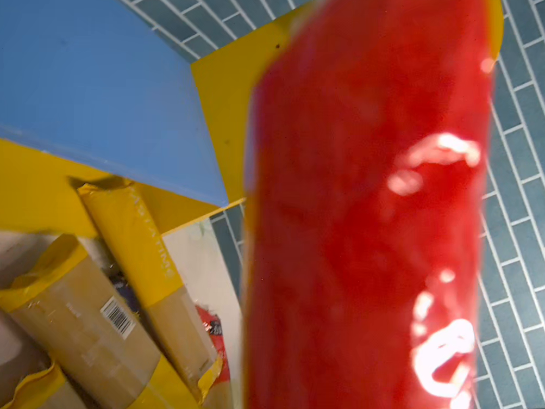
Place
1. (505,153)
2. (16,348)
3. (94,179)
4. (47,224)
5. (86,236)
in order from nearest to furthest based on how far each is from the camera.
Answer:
(16,348) → (47,224) → (86,236) → (94,179) → (505,153)

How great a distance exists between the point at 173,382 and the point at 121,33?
1.174 feet

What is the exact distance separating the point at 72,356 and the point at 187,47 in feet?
1.803

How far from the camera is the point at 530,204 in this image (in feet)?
2.022

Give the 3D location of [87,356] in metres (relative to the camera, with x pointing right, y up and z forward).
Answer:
(-0.168, -0.134, 0.370)

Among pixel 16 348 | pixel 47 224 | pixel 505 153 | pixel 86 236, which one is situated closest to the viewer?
pixel 16 348

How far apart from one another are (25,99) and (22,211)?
0.165m

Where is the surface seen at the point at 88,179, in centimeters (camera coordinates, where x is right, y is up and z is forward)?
(-21.8, 2.6, 50.0)

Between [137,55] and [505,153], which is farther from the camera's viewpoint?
[505,153]

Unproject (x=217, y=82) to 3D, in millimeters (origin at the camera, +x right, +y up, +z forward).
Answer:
(-71, 155, 547)

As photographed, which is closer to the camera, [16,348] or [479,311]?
[16,348]

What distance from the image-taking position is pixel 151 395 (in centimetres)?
39.8

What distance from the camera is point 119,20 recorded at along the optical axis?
17.08 inches

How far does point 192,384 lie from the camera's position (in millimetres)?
465

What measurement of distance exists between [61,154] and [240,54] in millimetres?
306

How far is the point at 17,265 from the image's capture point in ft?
1.294

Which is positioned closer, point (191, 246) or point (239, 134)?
point (239, 134)

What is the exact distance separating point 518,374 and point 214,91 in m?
0.716

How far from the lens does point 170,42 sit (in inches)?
28.17

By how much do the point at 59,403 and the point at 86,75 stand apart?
26.2 centimetres

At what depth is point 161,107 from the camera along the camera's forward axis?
0.447 meters

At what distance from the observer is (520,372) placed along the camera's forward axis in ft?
2.015

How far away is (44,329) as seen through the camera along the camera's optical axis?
359 millimetres
